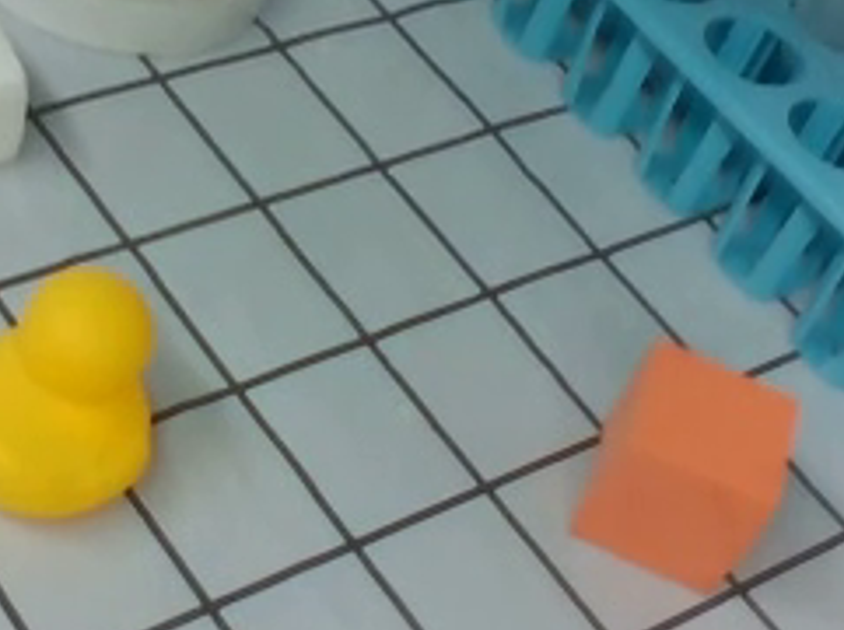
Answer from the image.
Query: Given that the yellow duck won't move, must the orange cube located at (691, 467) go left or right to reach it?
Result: Left.
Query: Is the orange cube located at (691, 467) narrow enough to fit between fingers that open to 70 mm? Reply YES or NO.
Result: YES.
